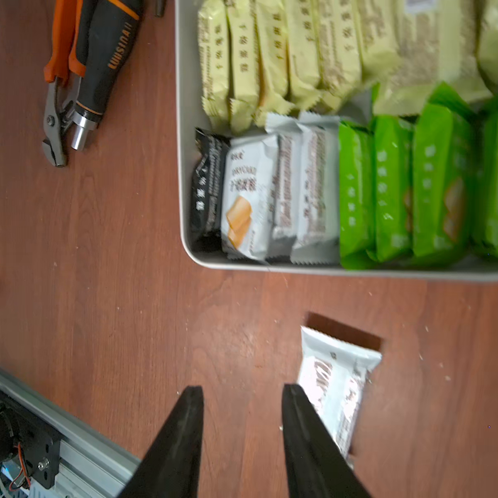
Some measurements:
For the cookies to switch to the other side of the gripper, must it move left or right in the camera's view?
1: left
2: right
1
Which sideways error, left or right from the camera's view, does the cookies have when the gripper is the reference?
1: right
2: left
1
